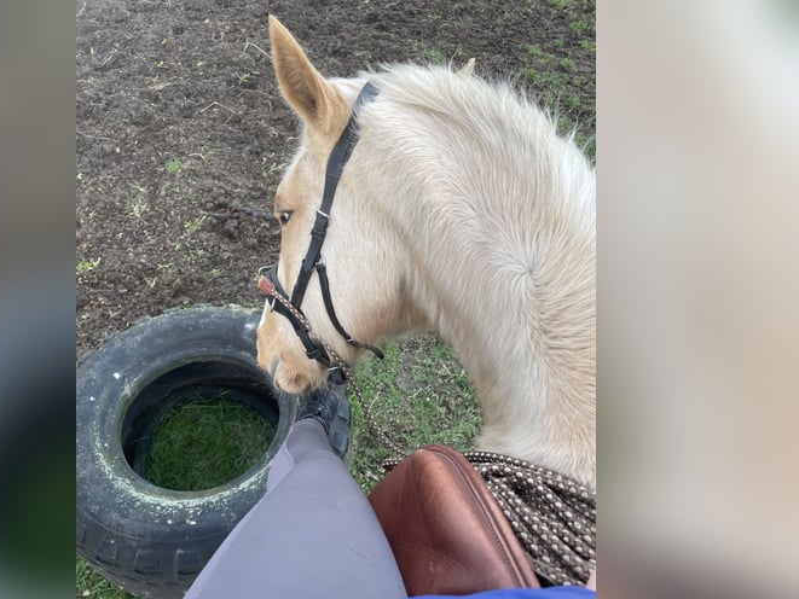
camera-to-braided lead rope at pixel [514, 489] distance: 107.7 cm
